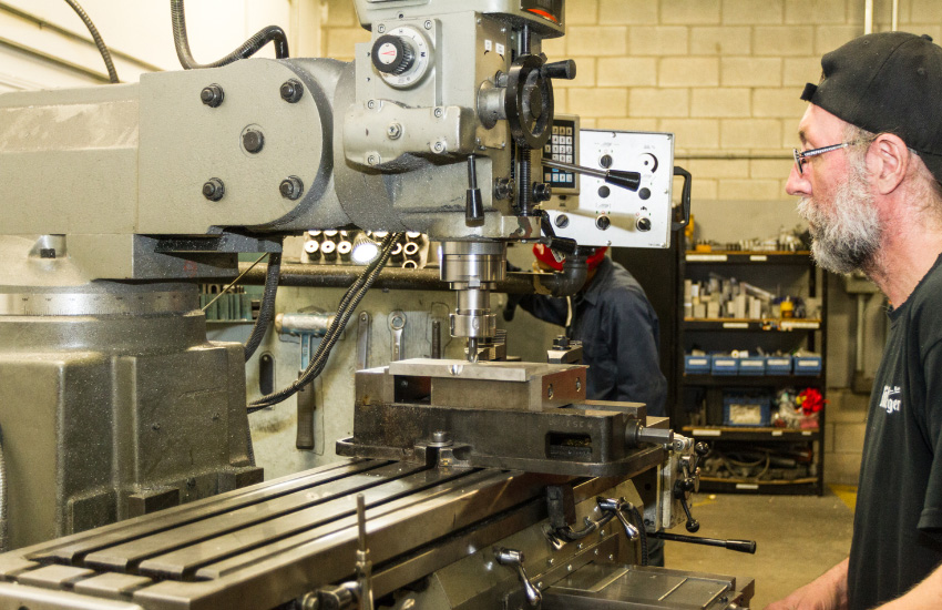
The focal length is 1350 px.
Prompt: Quick one: depth of the person in dark work shirt located at [611, 337]? Give it in meters. Return JSON.
Response: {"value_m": 4.51}

Prompt: Quick one: depth of the black lever located at [708, 541]? Give it in meters. Return JSON.
Response: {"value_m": 2.65}

Prompt: Quick one: depth of the cable on machine located at [335, 326]? Give it in meters. Return JSON.
Response: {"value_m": 2.71}

Prompt: Quick one: depth of the eyeglasses? Give it in meters. Return JSON.
Response: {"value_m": 2.55}

Prompt: Quick one: depth of the metal rod located at [388, 278]? Give it in meters. Return JSON.
Response: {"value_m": 3.97}

Prompt: Quick one: depth of the round dial located at [401, 57]? Give it in meters. Return JSON.
Response: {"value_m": 2.22}

Prompt: For this image, is the spot at [849, 175] less than 1.6 meters away from the camera? Return JSON.
Response: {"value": false}

Prompt: I'd like to know the distance between the person in dark work shirt located at [611, 337] and the eyeglasses located at [819, 151]. Give it in meters. Return JSON.
Response: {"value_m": 2.00}

